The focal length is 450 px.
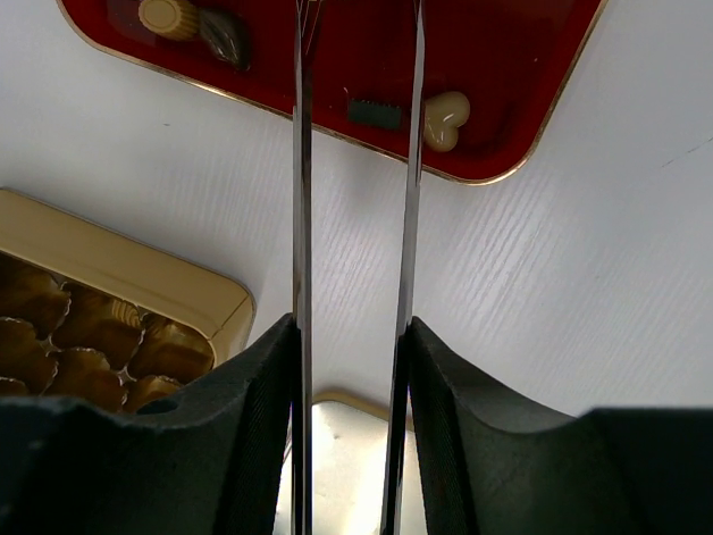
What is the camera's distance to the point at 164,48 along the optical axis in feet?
0.73

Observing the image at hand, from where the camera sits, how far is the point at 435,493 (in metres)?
0.09

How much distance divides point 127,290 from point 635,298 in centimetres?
27.0

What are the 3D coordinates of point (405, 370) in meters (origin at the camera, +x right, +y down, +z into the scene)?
(0.015, 0.031, 0.132)

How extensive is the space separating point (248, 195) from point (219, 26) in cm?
8.4

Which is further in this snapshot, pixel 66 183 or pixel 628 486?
pixel 66 183

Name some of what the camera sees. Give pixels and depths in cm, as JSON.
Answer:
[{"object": "red rectangular tray", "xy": [517, 65], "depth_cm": 21.0}]

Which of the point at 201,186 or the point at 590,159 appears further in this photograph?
the point at 201,186

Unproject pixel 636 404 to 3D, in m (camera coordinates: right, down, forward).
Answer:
(0.171, 0.084, 0.268)

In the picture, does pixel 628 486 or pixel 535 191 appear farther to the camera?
pixel 535 191

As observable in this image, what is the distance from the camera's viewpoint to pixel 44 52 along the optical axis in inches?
9.22

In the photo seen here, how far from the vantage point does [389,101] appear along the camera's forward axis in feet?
0.73

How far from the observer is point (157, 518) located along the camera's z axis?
49 millimetres

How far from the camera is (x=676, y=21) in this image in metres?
0.20

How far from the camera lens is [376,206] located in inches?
9.57

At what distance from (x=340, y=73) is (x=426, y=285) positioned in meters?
0.12

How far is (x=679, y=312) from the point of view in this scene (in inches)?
9.64

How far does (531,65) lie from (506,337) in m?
0.15
